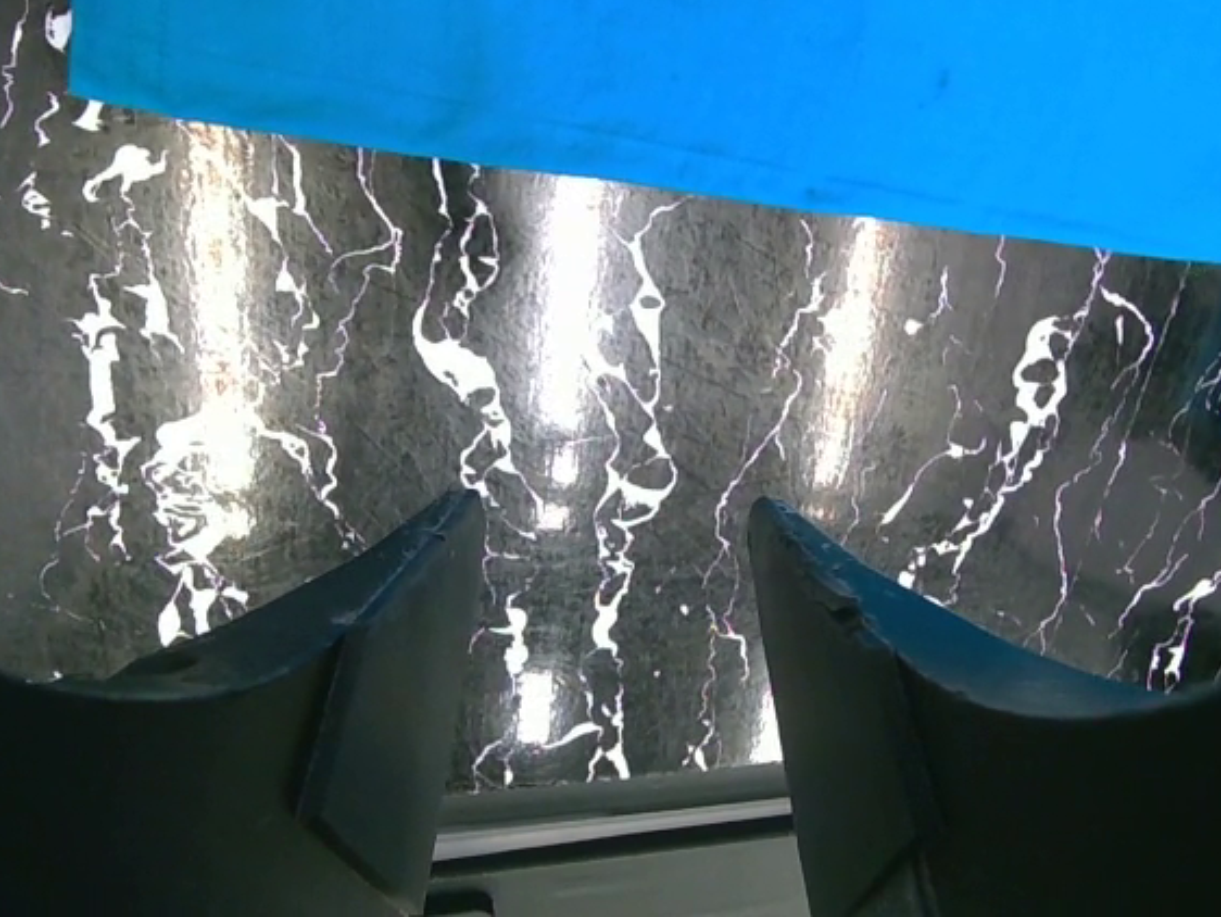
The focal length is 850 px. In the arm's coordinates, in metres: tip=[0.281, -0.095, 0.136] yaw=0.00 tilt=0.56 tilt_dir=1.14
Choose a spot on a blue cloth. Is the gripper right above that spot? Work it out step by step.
Blue cloth: pixel (1070, 59)
Spot straight below the gripper: (514, 325)
Gap right in the picture ≈ 0.181 m
Gap up in the picture ≈ 0.082 m
Picture right, in the arm's axes = (cos(yaw), sin(yaw)) = (cos(0.00), sin(0.00)) = (1.000, 0.000)
Picture up, in the arm's axes = (-sin(yaw), cos(yaw)) = (0.000, 1.000)
Move = gap right × picture right + gap up × picture up = 0.181 × (1.000, 0.000) + 0.082 × (0.000, 1.000) = (0.181, 0.082) m
Goal = tip + move = (0.281, -0.095) + (0.181, 0.082) = (0.462, -0.013) m
Distance to move = √(0.181² + 0.082²) = 0.199 m
Lined up (within 0.02 m)? 0.199 ≥ 0.02, so no
